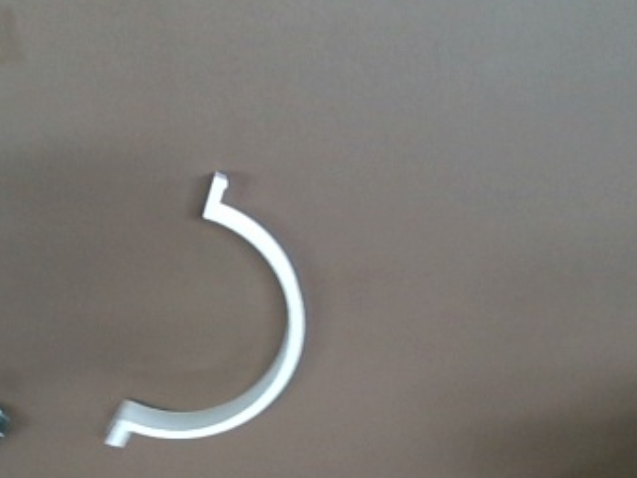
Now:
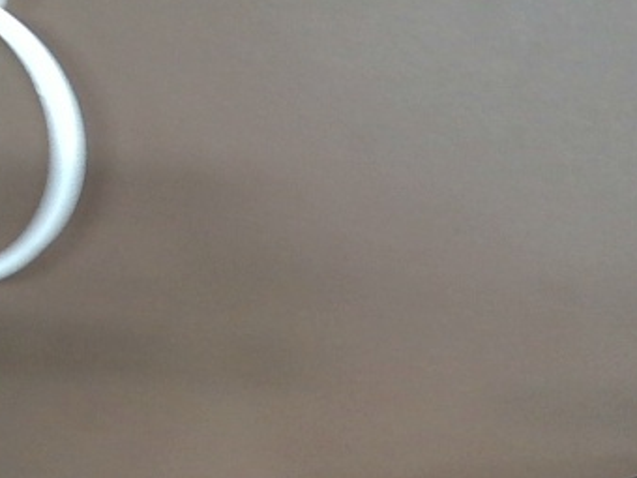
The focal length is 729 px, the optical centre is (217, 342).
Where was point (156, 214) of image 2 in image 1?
[367, 341]
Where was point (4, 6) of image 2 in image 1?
[223, 201]
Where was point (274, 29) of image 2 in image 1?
[451, 179]
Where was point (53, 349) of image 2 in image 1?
[289, 464]
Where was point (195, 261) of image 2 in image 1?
[404, 372]
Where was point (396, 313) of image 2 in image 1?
[578, 381]
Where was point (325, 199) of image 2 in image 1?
[508, 302]
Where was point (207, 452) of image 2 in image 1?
out of view
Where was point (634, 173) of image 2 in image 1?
out of view
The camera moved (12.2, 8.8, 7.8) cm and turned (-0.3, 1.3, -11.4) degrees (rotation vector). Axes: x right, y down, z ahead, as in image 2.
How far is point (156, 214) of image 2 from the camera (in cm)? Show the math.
Same point in image 1: (367, 341)
Lens distortion: small
With the camera's turn undone = (367, 341) rotated by (0.3, -1.3, 11.4) degrees = (348, 365)
Parallax in x = 348 - 156 = 192 px
Pixels from centre = 348 - 217 = 131 px
Depth = (focal length * move right - pixels from centre * move ahead) / parallax = (729 * 12.2 - 131 * 7.8) / 192 = (8893.8 - 1021.8) / 192 = 7872 / 192 = 41.0 cm
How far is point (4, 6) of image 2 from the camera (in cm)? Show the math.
Same point in image 1: (223, 201)
Lens distortion: small
With the camera's turn undone = (223, 201) rotated by (0.3, -1.3, 11.4) degrees = (235, 199)
Parallax in x = 235 - 4 = 231 px
Pixels from centre = 235 - 217 = 18 px
Depth = (focal length * move right - pixels from centre * move ahead) / parallax = (729 * 12.2 - 18 * 7.8) / 231 = (8893.8 - 140.4) / 231 = 8753.4 / 231 = 37.9 cm
